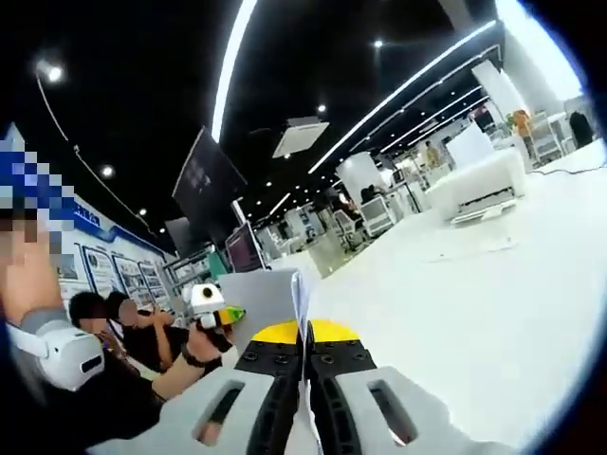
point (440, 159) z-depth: 4.4 meters.
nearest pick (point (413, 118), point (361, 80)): Point (361, 80).
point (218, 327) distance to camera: 0.3 meters.
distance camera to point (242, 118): 2.5 meters.
